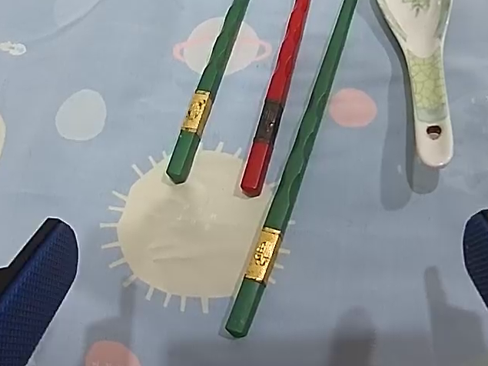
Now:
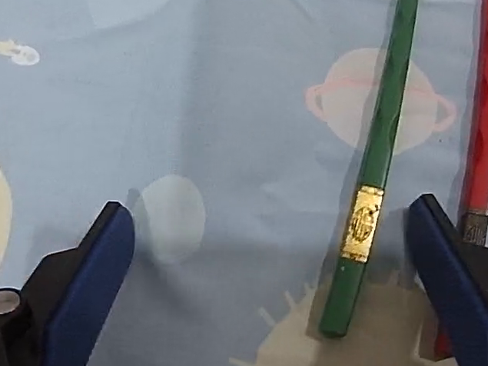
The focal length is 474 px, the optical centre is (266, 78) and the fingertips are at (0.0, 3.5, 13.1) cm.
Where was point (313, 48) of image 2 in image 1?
[180, 22]
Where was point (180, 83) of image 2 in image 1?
[100, 49]
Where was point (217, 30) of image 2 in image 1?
[124, 19]
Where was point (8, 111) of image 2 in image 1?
[5, 81]
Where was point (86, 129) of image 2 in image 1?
[48, 82]
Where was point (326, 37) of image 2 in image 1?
[190, 15]
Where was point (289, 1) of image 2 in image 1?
out of view
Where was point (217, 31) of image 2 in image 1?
[123, 19]
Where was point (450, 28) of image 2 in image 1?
out of view
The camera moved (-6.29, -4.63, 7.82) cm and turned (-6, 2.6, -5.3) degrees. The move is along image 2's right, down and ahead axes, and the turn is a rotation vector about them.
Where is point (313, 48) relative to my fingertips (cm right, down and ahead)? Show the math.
Same point in image 1: (180, 22)
Lens distortion: small
With the camera's turn undone = (180, 22) rotated by (6, -2.6, 5.3) degrees = (164, -39)
Parallax in x = 164 − 313 = -149 px
Pixels from centre = 164 − 266 = -102 px
Depth = (focal length × move right − pixels from centre × move ahead) ÷ parallax = (474 × (-6.29) − (-102) × 7.82) ÷ (-149) = (-2981.46 − (-797.64)) ÷ (-149) = -2183.82 ÷ (-149) = 14.7 cm
Right of the camera = (x − centre x) × depth ÷ focal length = (313 − 266) × 14.7 ÷ 474 = 1.5 cm
Down from the camera = (y − centre y) × depth ÷ focal length = (48 − 78) × 14.7 ÷ 474 = -0.9 cm
From the fingertips = (right, down, depth) − fingertips = (1.5, -0.9, 14.7) − (0.0, 3.5, 13.1) = (1.5, -4.4, 1.6) cm
Between the fingers? no
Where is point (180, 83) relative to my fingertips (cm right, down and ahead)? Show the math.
Same point in image 1: (100, 49)
Lens distortion: small
With the camera's turn undone = (100, 49) rotated by (6, -2.6, 5.3) degrees = (79, -19)
Parallax in y = -19 − 83 = -102 px
Pixels from centre = -19 − 78 = -97 px
Depth = (focal length × move down − pixels from centre × move ahead) ÷ parallax = (474 × (-4.63) − (-97) × 7.82) ÷ (-102) = (-2194.62 − (-758.54)) ÷ (-102) = -1436.08 ÷ (-102) = 14.1 cm
Right of the camera = (x − centre x) × depth ÷ focal length = (180 − 266) × 14.1 ÷ 474 = -2.6 cm
Down from the camera = (y − centre y) × depth ÷ focal length = (83 − 78) × 14.1 ÷ 474 = 0.1 cm
From the fingertips = (right, down, depth) − fingertips = (-2.6, 0.1, 14.1) − (0.0, 3.5, 13.1) = (-2.6, -3.4, 1.0) cm
Between the fingers? no
